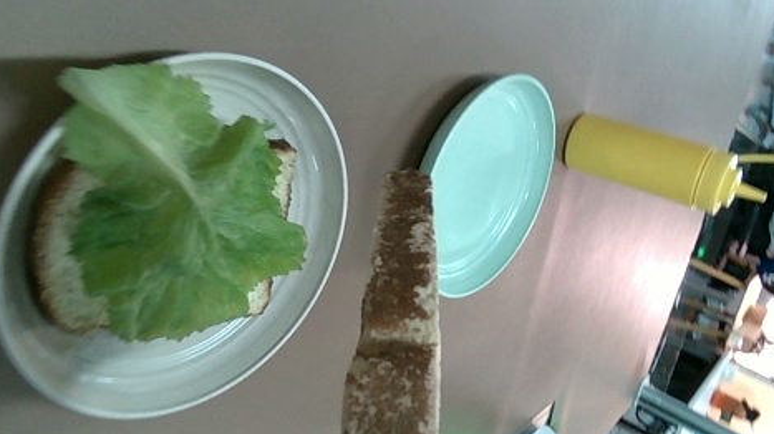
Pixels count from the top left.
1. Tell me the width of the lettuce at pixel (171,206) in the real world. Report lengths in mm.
96
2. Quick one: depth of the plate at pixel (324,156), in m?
0.395
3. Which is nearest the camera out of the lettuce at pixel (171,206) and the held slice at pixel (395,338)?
held slice
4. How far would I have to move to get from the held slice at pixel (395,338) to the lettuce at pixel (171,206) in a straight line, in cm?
19.7
